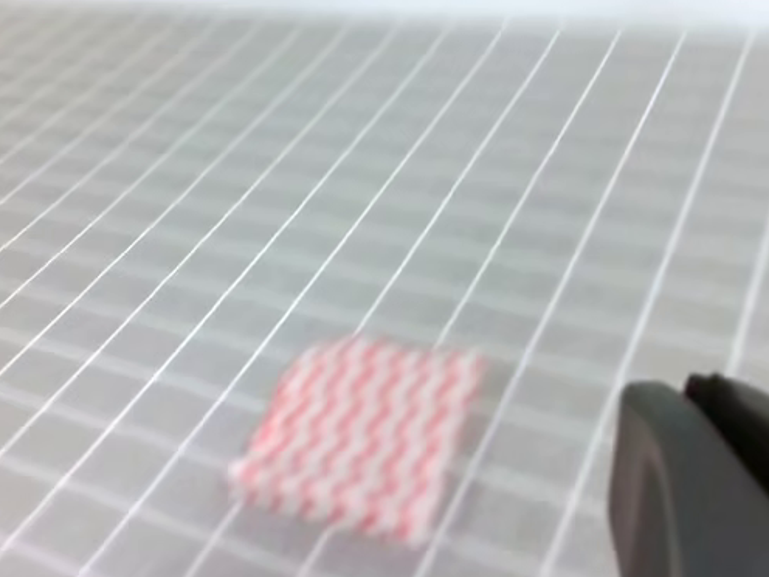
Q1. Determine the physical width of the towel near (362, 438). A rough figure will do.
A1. Approximately 10 cm.

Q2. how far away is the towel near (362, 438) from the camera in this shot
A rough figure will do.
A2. Approximately 48 cm.

